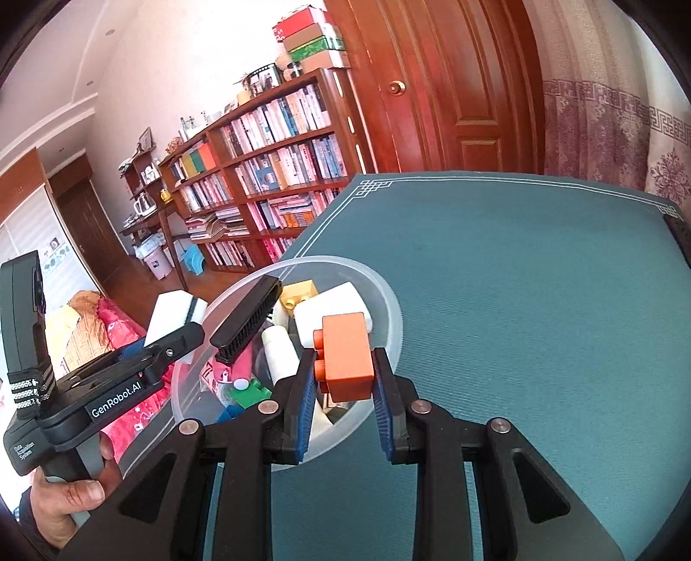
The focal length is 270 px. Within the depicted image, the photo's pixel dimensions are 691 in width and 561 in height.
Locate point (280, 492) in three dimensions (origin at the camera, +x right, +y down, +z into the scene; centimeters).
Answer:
(-4.3, 14.4, 14.2)

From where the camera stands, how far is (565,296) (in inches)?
7.17

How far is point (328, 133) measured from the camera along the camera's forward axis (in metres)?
1.012

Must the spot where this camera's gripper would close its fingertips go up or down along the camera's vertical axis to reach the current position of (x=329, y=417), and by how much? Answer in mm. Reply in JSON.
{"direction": "down", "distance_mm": 57}

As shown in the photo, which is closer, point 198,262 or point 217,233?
point 217,233

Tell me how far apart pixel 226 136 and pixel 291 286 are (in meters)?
1.442

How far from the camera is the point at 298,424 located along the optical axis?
0.242 feet

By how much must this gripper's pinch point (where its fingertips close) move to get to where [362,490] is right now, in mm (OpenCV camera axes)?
(13, 93, 4)

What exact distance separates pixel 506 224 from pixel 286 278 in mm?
284

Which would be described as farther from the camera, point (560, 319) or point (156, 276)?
point (156, 276)

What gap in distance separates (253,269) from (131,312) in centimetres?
160.3

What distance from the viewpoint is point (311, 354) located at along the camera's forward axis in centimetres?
11.1

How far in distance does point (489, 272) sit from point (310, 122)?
3.593 feet

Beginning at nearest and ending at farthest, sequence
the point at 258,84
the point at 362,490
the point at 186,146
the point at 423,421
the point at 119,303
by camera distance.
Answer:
the point at 423,421 → the point at 362,490 → the point at 258,84 → the point at 186,146 → the point at 119,303

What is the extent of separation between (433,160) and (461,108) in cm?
27.6

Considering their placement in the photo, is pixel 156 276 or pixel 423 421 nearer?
pixel 423 421

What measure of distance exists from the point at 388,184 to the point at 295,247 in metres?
0.231

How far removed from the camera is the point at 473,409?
152mm

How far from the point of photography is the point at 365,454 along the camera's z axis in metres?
0.153

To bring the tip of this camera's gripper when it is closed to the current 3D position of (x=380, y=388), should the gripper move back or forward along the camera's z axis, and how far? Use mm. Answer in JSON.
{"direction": "back", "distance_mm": 39}

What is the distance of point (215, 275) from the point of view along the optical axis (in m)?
2.080

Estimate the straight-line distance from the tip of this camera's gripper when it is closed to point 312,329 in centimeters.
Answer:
8.8

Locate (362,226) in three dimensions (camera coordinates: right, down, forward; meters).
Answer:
(0.031, -0.090, 0.382)

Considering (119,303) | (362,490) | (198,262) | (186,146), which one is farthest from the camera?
(119,303)

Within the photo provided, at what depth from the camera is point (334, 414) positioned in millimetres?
175

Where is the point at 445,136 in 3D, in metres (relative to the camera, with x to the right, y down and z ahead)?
(0.436, -0.635, 0.915)

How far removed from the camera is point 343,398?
110 millimetres
